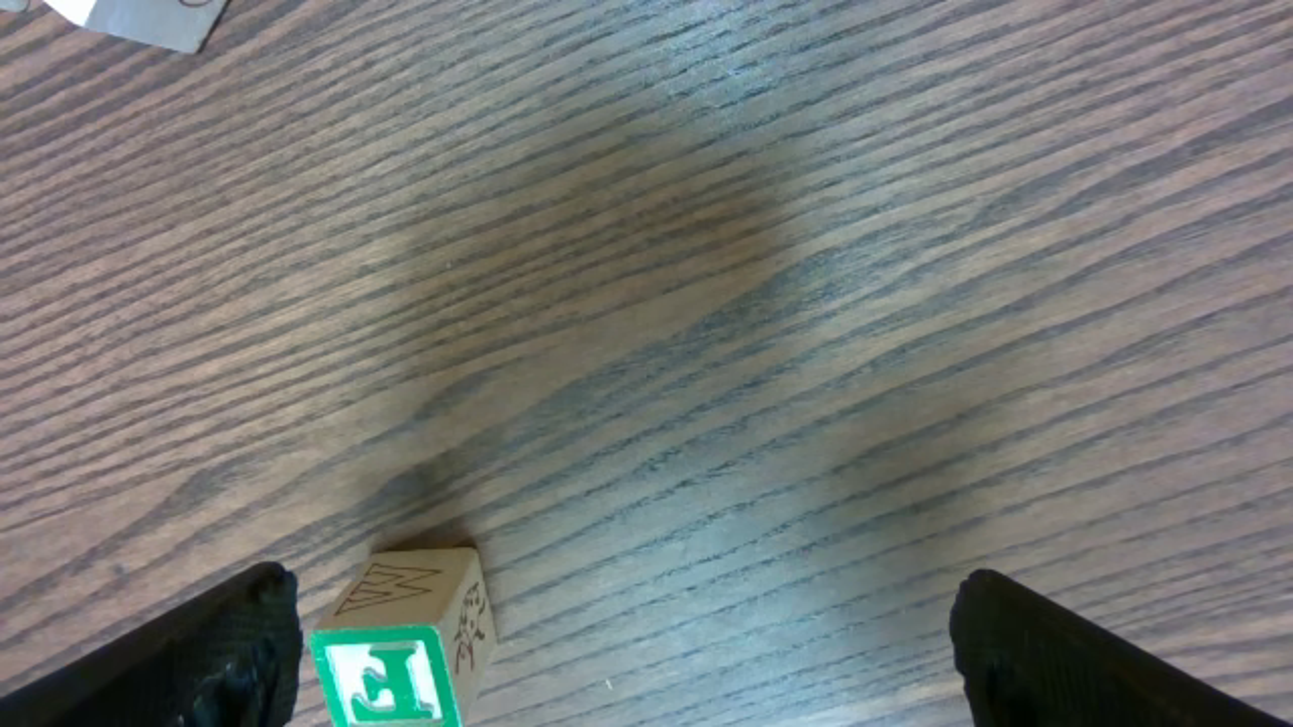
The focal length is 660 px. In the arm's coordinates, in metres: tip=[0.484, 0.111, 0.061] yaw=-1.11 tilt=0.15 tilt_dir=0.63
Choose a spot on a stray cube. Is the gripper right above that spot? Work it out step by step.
Stray cube: at (407, 637)
Spot straight below the gripper: (648, 431)
Error right in the image ≈ -0.050 m
Error up in the image ≈ -0.036 m
Image right, in the arm's axes = (cos(yaw), sin(yaw)) = (cos(-1.11), sin(-1.11)) = (0.445, -0.896)
Image up, in the arm's axes = (-sin(yaw), cos(yaw)) = (0.896, 0.445)
Move = error right × image right + error up × image up = -0.050 × (0.445, -0.896) + (-0.036) × (0.896, 0.445) = (-0.055, 0.029) m
New position = tip + move = (0.484, 0.111) + (-0.055, 0.029) = (0.429, 0.140) m
Distance to move = √((-0.055)² + 0.029²) = 0.062 m
Lined up (within 0.02 m)? 0.062 ≥ 0.02, so no
